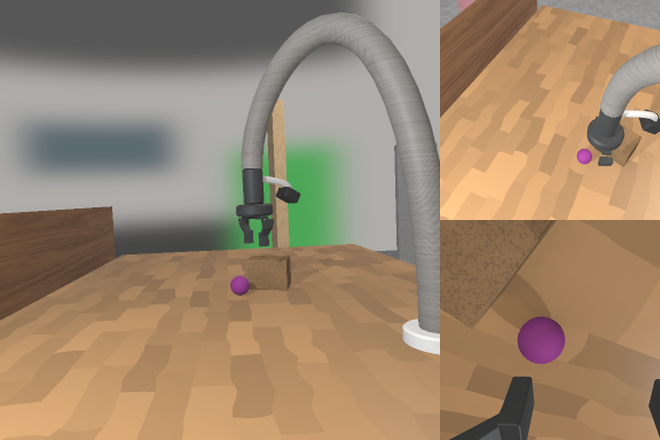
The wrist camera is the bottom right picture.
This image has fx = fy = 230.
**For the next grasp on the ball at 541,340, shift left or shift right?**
Left.

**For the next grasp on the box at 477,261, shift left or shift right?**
Left.

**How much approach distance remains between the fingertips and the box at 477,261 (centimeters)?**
~4.6 centimeters.

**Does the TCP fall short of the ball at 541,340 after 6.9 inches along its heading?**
No.

